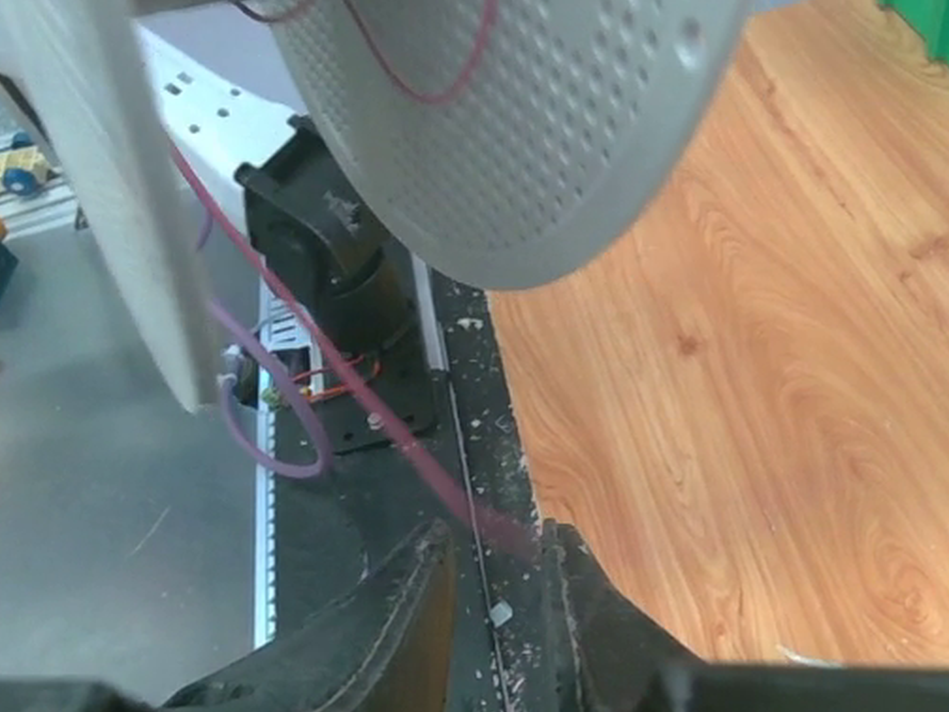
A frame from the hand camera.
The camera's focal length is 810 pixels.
fingertips to the grey perforated spool at pixel (509, 176) along approach axis: 50 millimetres.
the grey perforated spool at pixel (509, 176) horizontal offset from tool tip: Right by 4 millimetres.
